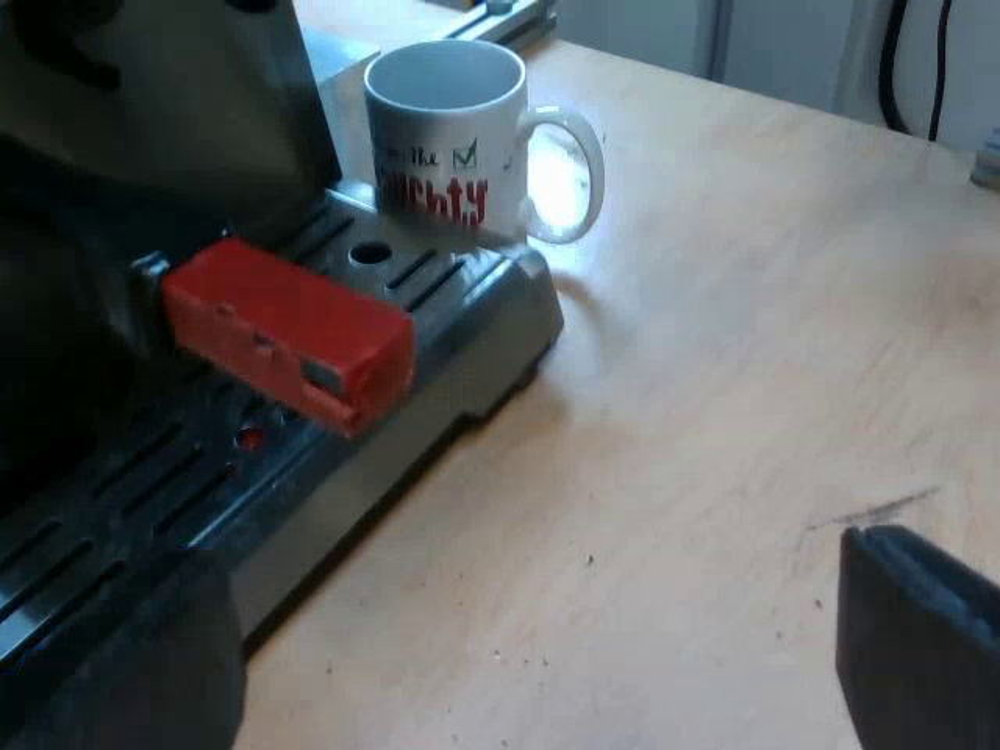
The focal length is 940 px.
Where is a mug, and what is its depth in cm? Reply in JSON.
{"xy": [450, 141], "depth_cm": 44.9}
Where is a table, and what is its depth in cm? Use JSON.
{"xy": [703, 407], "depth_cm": 43.1}
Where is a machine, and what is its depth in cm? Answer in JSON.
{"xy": [172, 94], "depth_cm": 36.2}
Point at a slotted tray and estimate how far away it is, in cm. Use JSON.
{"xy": [477, 328], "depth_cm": 39.4}
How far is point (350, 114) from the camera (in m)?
0.52
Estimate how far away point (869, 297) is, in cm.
48.7
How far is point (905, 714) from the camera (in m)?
0.10
